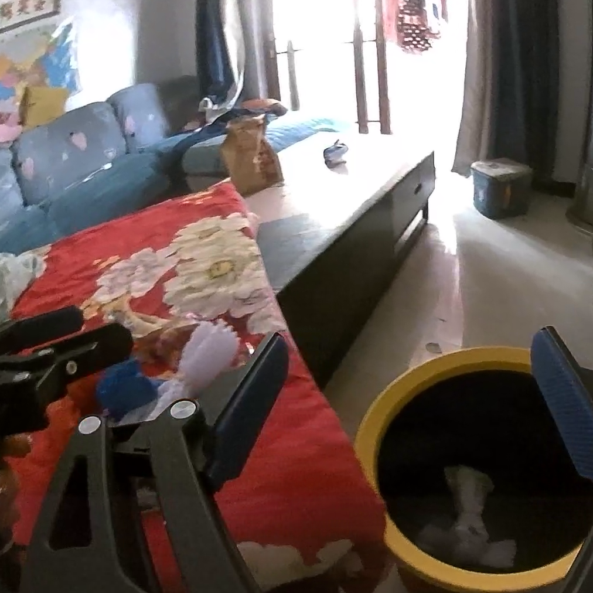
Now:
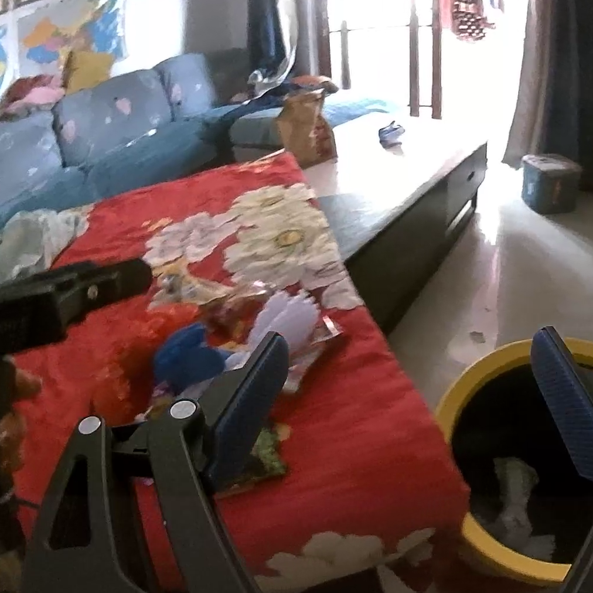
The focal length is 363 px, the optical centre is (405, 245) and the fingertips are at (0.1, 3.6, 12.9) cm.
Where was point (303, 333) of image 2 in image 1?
[226, 359]
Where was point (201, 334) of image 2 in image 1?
[136, 366]
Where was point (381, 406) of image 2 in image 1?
[295, 425]
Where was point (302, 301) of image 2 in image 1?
[222, 330]
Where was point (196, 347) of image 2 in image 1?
[132, 378]
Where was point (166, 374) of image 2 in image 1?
[106, 403]
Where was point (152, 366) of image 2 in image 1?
[95, 396]
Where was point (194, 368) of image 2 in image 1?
[130, 397]
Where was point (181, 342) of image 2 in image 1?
[118, 373]
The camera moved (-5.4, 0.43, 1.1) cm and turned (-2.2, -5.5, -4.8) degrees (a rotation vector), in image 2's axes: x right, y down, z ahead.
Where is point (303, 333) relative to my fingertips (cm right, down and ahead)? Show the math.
In image 1: (226, 359)
Lens distortion: too large to triangulate
Depth by eye ~ 28.5 cm
Right of the camera ~ -8.4 cm
Down from the camera ~ 7.2 cm
From the fingertips = (right, down, depth) - fingertips = (-8.4, 7.2, 28.5) - (0.1, 3.6, 12.9) = (-8.5, 3.6, 15.6) cm
Between the fingers? no
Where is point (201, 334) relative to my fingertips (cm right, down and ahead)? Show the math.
In image 1: (136, 366)
Lens distortion: too large to triangulate
Depth by eye ~ 24.9 cm
Right of the camera ~ -16.2 cm
Down from the camera ~ 7.1 cm
From the fingertips = (right, down, depth) - fingertips = (-16.2, 7.1, 24.9) - (0.1, 3.6, 12.9) = (-16.3, 3.5, 12.0) cm
Between the fingers? no
